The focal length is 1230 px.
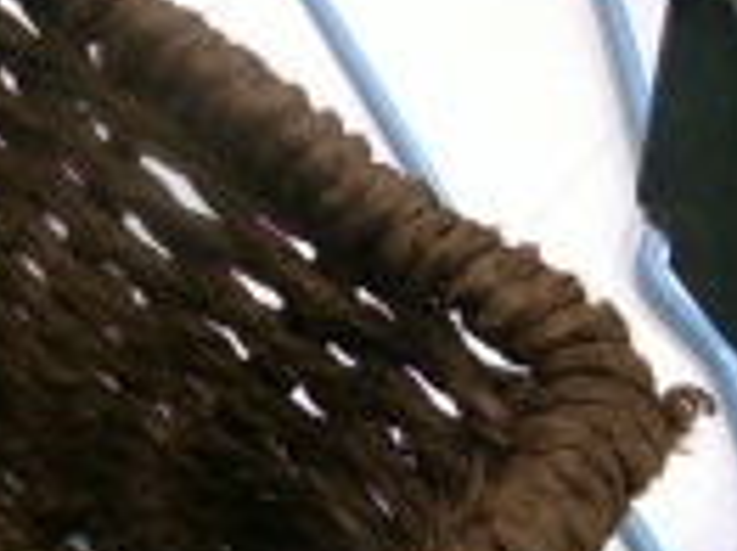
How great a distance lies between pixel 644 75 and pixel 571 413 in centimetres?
21.9

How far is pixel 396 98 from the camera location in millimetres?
288

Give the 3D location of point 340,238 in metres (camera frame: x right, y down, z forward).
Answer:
(-0.003, -0.004, 0.124)

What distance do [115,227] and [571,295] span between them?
0.199 ft

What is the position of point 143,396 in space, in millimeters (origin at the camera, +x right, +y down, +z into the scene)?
(-31, 16, 164)

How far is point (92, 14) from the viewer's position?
0.129 m

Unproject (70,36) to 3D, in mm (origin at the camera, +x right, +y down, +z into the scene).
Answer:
(-34, -27, 135)

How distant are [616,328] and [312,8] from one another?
20.0 cm

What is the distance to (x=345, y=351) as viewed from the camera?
0.441 ft

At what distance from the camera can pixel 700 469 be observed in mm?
255

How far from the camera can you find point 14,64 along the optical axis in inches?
5.78

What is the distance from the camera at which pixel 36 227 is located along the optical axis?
16.0 cm

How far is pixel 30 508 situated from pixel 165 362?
0.070 m

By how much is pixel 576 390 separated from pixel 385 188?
0.086ft

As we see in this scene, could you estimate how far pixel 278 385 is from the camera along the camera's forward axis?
145mm

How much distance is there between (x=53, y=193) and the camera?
0.506 feet

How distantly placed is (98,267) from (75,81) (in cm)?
2.7

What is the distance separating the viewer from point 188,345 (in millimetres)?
151
